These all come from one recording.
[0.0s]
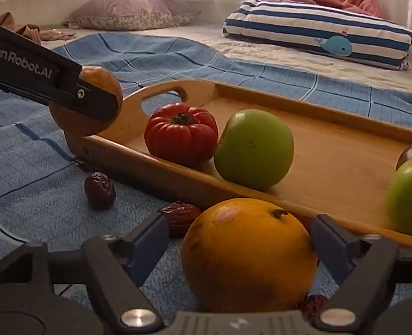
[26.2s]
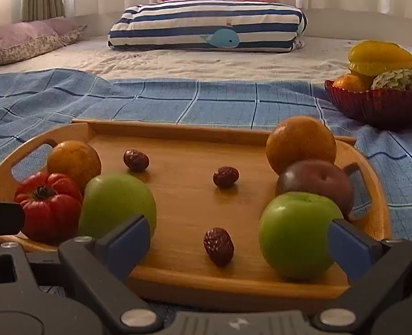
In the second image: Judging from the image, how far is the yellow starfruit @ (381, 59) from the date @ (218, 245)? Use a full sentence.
A straight line from the yellow starfruit @ (381, 59) to the date @ (218, 245) would be 453 mm long.
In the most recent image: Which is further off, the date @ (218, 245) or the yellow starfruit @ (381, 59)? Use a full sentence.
Of the pair the date @ (218, 245) and the yellow starfruit @ (381, 59), the one farther out is the yellow starfruit.
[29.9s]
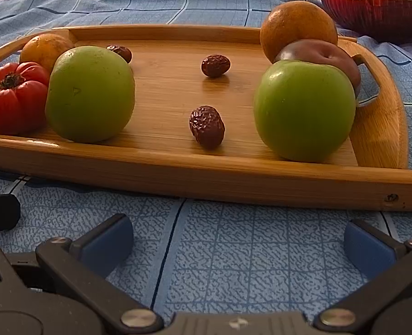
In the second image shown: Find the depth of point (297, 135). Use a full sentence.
The distance between the lens and point (297, 135) is 299 mm.
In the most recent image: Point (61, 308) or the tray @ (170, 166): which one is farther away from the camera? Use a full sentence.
Of the two, point (61, 308) and the tray @ (170, 166), the farther is the tray @ (170, 166).
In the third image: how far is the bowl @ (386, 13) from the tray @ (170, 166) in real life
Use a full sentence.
The estimated distance from the bowl @ (386, 13) to the tray @ (170, 166) is 408 mm.
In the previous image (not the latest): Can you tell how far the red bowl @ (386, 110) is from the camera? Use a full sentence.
Looking through the camera, the red bowl @ (386, 110) is about 455 mm away.
